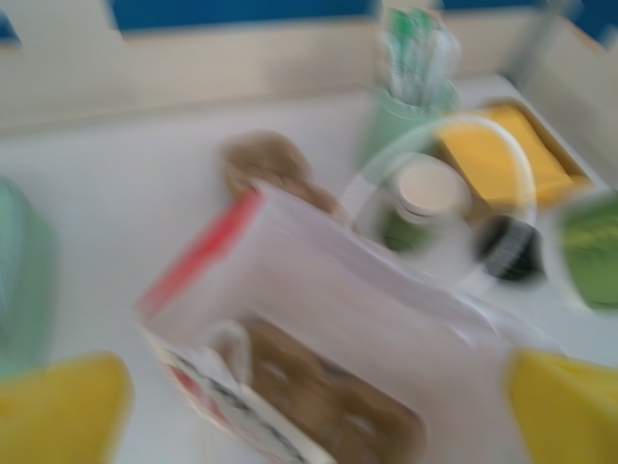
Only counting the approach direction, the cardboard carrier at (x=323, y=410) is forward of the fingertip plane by 0.193 m.
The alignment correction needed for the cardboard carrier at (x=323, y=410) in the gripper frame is 0.011 m to the right and 0.251 m down.
